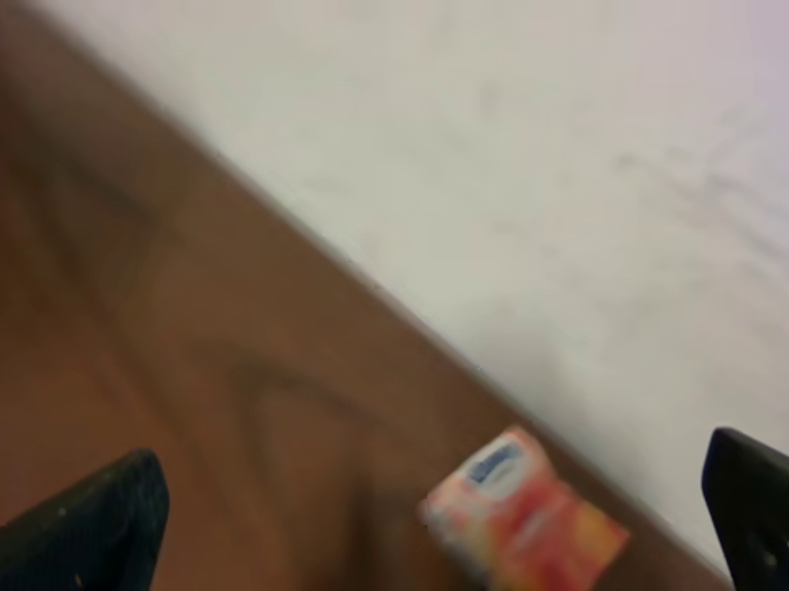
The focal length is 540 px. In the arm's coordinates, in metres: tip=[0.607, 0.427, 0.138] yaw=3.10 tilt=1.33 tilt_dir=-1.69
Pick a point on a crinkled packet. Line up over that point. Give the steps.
Crinkled packet: pixel (531, 539)
Spot straight below the gripper: below the picture
Gap right in the picture ≈ 0.077 m
Gap up in the picture ≈ 0.051 m
Picture right, in the arm's axes = (cos(yaw), sin(yaw)) = (cos(3.10), sin(3.10)) = (-0.999, 0.042)
Picture up, in the arm's axes = (-sin(yaw), cos(yaw)) = (-0.042, -0.999)
Move = gap right × picture right + gap up × picture up = 0.077 × (-0.999, 0.042) + 0.051 × (-0.042, -0.999) = (-0.079, -0.048) m
Goal = tip + move = (0.607, 0.427) + (-0.079, -0.048) = (0.528, 0.379) m
Length of the move = √((-0.079)² + (-0.048)²) = 0.092 m
Lined up before the move (within 0.02 m)? 0.092 ≥ 0.02, so no
